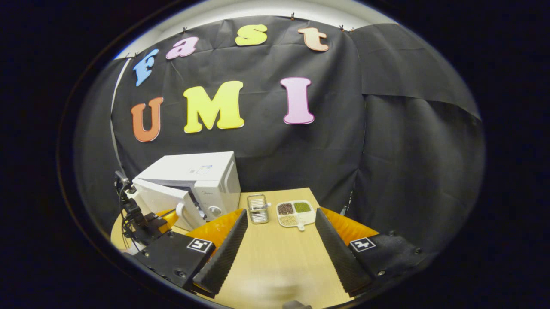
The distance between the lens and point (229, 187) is 487 mm.
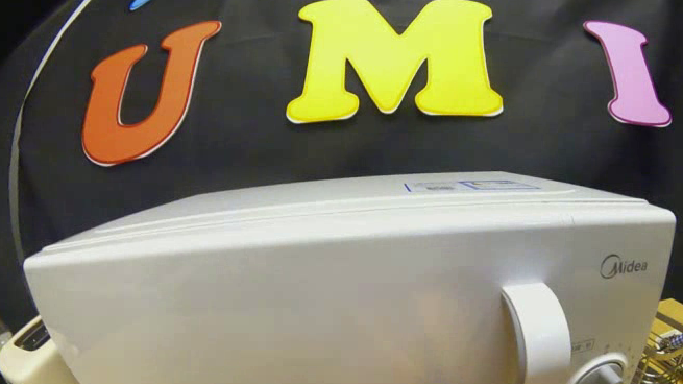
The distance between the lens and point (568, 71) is 474 mm.
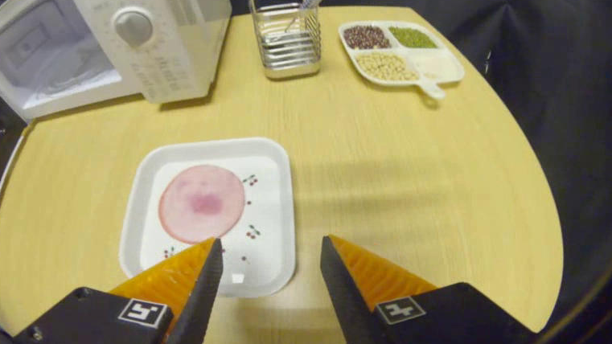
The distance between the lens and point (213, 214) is 212 mm.
